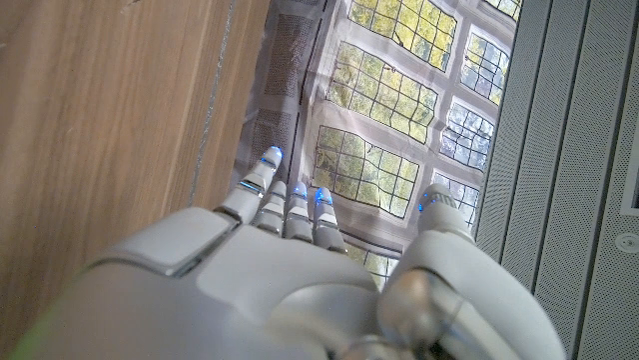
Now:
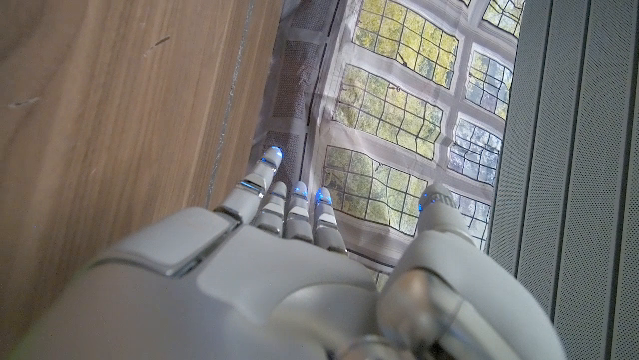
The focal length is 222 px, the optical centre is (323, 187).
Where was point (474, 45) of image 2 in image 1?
[472, 27]
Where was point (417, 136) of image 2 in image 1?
[411, 119]
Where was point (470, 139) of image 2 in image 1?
[463, 124]
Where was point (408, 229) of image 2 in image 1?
[398, 211]
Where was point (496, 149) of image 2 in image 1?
[488, 135]
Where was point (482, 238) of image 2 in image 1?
[469, 222]
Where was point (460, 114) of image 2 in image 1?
[454, 98]
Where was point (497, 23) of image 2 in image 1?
[497, 4]
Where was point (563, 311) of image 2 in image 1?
[541, 296]
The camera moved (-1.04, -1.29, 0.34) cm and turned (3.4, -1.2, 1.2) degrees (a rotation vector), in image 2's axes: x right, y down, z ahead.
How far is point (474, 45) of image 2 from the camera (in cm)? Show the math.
In image 1: (472, 27)
Lens distortion: small, but non-square pixels can throw off triangulation
Depth by eye ~ 75.2 cm
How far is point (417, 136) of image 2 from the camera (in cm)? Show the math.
In image 1: (411, 119)
Lens distortion: small
With the camera's turn undone = (411, 119) rotated by (-3.4, 1.2, -1.2) degrees = (414, 131)
Parallax in y = 131 - 136 = -5 px, too small to triangulate
Depth by eye ~ 68.8 cm
